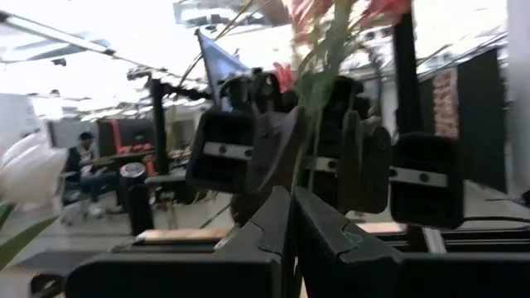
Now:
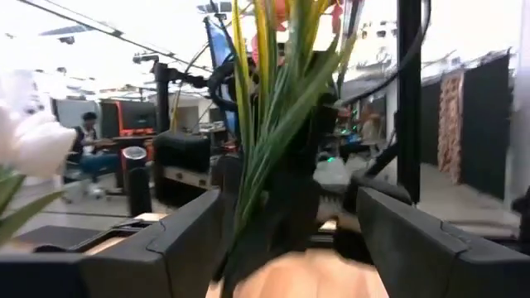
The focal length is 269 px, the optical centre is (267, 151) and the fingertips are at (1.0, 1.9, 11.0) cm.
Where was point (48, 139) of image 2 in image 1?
[35, 163]
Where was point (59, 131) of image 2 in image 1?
[47, 154]
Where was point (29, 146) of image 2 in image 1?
[15, 171]
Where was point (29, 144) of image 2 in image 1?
[15, 170]
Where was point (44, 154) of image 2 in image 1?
[33, 179]
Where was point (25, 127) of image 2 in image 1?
[11, 153]
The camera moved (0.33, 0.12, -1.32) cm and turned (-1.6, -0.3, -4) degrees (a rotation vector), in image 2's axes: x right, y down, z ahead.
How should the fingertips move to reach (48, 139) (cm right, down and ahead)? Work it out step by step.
In image 1: (35, 163)
Lens distortion: small
Corrected for the turn = (35, 163) rotated by (1.6, 0.3, 4) degrees = (37, 139)
Parallax in x = 37 - 48 = -11 px
Pixels from centre = 37 - 267 = -230 px
Depth = (focal length × move right - pixels from centre × move ahead) / parallax = (269 × 0.33 - (-230) × (-1.32)) / (-11) = (88.77 - 303.6) / (-11) = -214.83 / (-11) = 19.5 cm
Right of the camera ≈ -16.1 cm
Down from the camera ≈ -0.9 cm
From the fingertips = (right, down, depth) - fingertips = (-16.1, -0.9, 19.5) - (1.0, 1.9, 11.0) = (-17.1, -2.8, 8.5) cm
Between the fingers? no
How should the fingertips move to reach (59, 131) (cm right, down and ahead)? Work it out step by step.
In image 1: (47, 154)
Lens distortion: small
Corrected for the turn = (47, 154) rotated by (1.6, 0.3, 4) degrees = (50, 131)
Parallax in x = 50 - 59 = -9 px, too small to triangulate
Estimated depth ≈ 21.6 cm
Right of the camera ≈ -16.9 cm
Down from the camera ≈ -1.7 cm
From the fingertips = (right, down, depth) - fingertips = (-16.9, -1.7, 21.6) - (1.0, 1.9, 11.0) = (-17.9, -3.6, 10.6) cm
Between the fingers? no
